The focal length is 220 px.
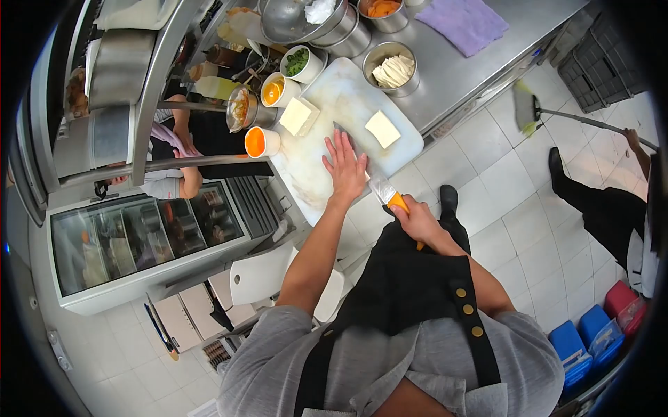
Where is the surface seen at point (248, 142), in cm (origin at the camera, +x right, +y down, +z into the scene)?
(-27.0, -19.0, 61.5)

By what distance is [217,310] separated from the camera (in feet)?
3.363

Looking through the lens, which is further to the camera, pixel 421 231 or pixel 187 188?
pixel 187 188

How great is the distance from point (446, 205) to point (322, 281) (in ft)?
3.170

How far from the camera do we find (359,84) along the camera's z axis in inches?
18.84

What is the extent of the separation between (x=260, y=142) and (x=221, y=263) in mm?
1490

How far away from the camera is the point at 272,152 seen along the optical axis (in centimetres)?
65.1

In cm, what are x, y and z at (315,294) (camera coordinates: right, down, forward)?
(-3.7, 17.3, 38.0)

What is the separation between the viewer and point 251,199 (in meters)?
1.564

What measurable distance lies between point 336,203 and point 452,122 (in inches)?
33.45

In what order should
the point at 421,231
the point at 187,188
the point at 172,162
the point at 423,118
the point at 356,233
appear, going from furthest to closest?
the point at 356,233
the point at 187,188
the point at 172,162
the point at 423,118
the point at 421,231

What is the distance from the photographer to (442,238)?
1.302 ft

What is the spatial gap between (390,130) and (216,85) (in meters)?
0.551

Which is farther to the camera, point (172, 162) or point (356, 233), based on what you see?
point (356, 233)

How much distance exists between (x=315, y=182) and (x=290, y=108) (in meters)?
0.219

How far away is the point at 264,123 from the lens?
65.2 cm

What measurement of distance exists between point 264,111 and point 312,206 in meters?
0.345

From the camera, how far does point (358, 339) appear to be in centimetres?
22.1

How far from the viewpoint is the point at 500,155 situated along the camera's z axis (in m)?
0.977

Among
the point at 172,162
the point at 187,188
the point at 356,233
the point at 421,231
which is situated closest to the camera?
the point at 421,231

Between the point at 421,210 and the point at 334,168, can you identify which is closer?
the point at 421,210

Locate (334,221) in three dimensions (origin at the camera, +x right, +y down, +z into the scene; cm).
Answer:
(-0.1, 3.8, 45.5)

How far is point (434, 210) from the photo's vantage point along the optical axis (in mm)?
1220
